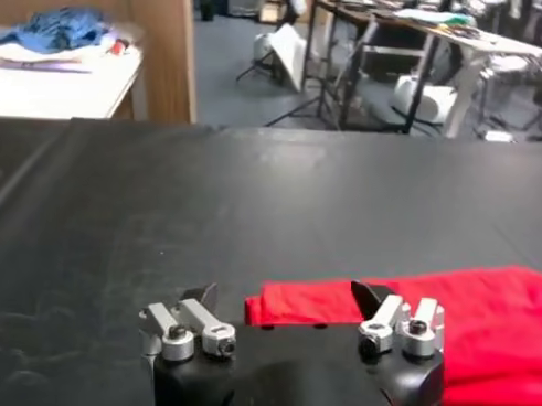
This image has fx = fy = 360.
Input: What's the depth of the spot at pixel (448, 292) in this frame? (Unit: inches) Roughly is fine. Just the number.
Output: 13
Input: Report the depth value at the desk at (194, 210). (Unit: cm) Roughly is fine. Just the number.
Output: 41
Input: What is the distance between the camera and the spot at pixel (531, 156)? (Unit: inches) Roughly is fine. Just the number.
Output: 24
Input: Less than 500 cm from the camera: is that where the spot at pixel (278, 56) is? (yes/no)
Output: Yes.
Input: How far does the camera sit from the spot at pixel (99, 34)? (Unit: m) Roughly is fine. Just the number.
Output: 0.79
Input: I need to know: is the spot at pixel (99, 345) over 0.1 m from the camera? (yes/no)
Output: Yes.
